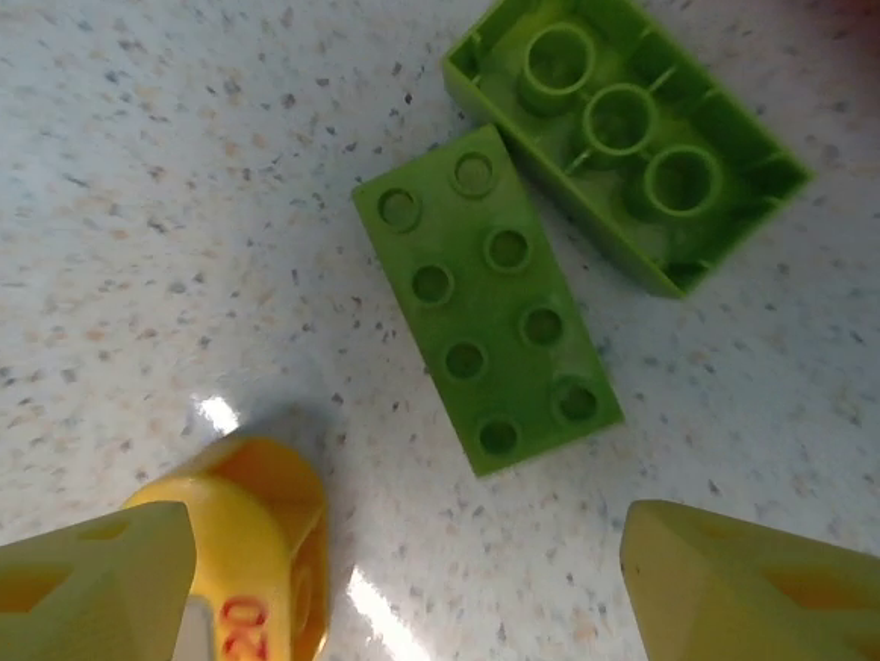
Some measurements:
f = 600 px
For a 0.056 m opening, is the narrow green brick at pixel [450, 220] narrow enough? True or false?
true
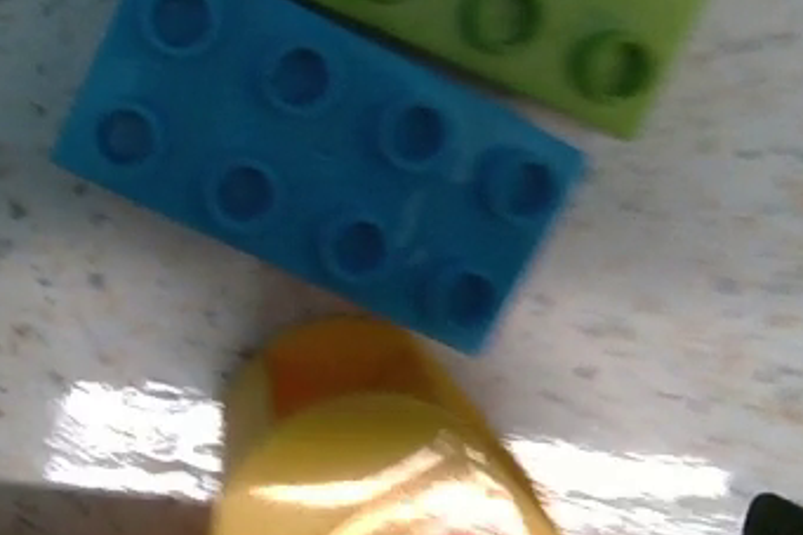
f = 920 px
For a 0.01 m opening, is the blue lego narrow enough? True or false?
false
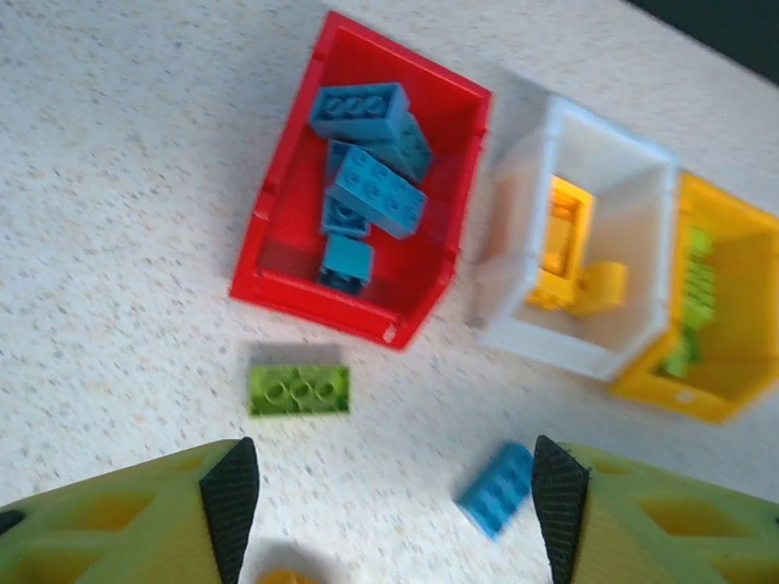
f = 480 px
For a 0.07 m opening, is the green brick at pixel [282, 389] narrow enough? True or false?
true
